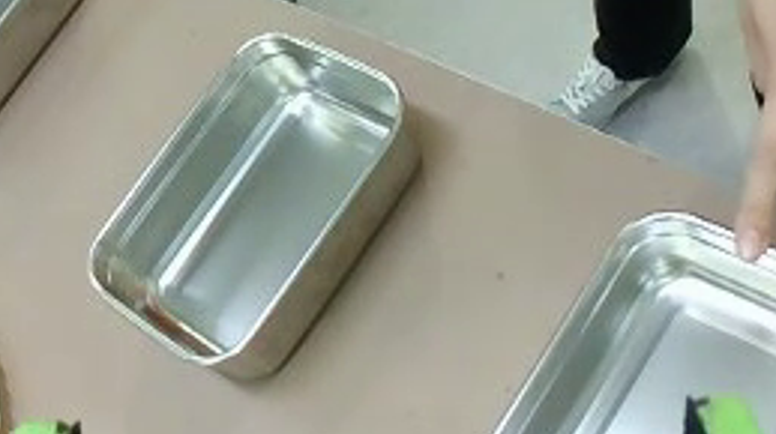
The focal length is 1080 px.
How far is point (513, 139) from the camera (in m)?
0.59
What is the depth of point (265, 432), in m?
0.56
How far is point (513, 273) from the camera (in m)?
0.55
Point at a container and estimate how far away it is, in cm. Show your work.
Pixel: (223, 252)
Edges: (162, 340), (358, 64)
Apparent span = sqrt((358 - 162)^2 + (340 - 64)^2) = 339 px
True span ≈ 19.0 cm
Distance = focal length * true span / apparent span = 1080 * 19.0 / 339 = 60.5 cm
